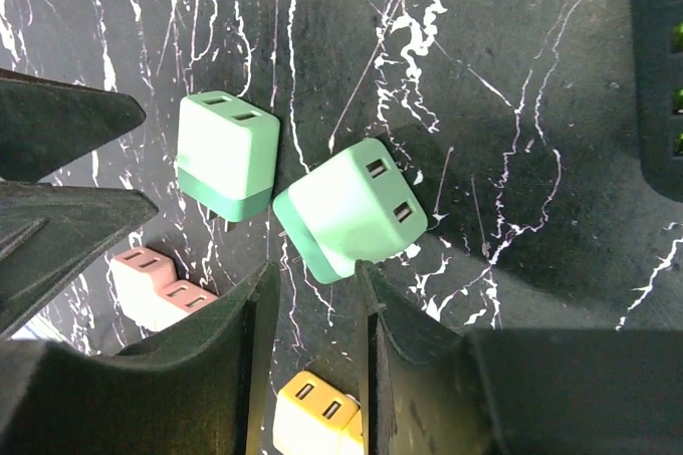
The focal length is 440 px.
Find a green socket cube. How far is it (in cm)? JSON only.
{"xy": [350, 213], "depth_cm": 15.2}
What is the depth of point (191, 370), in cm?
6.3
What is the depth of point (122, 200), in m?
0.157
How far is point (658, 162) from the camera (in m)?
0.090
